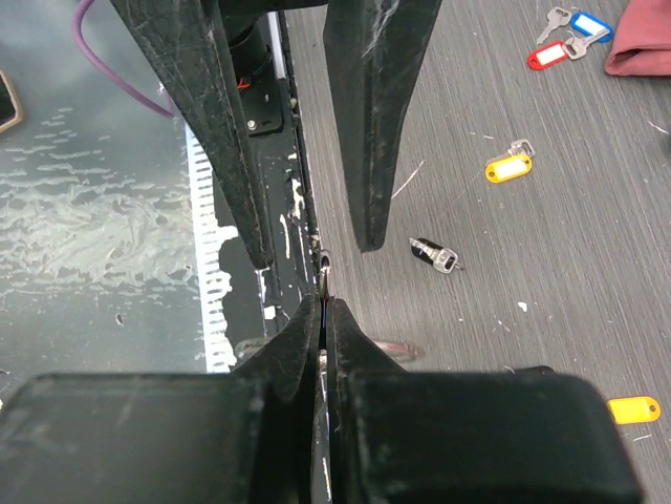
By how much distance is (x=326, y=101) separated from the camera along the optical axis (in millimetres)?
478

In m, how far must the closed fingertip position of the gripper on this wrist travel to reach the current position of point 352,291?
0.282

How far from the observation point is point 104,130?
499 millimetres

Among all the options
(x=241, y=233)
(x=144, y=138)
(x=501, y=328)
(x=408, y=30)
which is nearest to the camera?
(x=408, y=30)

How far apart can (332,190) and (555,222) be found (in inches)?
9.21

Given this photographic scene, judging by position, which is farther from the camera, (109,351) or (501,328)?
(109,351)

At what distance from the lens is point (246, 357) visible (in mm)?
425

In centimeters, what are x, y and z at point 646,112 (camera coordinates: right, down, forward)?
(33.7, -15.3, 43.3)

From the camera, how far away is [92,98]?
0.510 metres

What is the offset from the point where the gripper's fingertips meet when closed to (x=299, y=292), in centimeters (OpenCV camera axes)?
(-3.0, 2.0, 28.6)

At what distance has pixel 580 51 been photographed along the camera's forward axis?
1.483ft

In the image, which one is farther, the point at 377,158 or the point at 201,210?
the point at 201,210

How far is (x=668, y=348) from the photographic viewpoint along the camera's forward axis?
38.6cm

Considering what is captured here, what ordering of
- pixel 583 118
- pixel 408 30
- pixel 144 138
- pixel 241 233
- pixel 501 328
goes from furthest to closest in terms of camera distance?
pixel 144 138 → pixel 583 118 → pixel 501 328 → pixel 241 233 → pixel 408 30

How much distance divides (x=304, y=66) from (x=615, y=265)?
40.2 cm

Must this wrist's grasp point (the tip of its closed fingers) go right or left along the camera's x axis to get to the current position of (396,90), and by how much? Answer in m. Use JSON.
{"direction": "right", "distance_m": 0.017}

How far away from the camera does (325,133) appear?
0.469 meters

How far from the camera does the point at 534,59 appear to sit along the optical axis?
45.7 cm

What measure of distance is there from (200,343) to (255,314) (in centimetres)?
6.6

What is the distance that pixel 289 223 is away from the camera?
45.2 cm

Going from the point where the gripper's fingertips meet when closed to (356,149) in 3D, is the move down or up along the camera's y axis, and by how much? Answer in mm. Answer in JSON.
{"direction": "up", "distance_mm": 46}

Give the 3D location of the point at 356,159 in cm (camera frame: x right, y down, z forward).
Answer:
(0.7, -2.6, 11.0)

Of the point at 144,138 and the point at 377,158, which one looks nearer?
the point at 377,158

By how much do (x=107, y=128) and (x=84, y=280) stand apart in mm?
187

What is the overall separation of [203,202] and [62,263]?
0.587 ft

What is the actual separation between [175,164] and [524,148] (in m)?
0.392

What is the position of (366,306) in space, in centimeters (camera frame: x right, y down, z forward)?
(3.8, 5.1, 42.5)
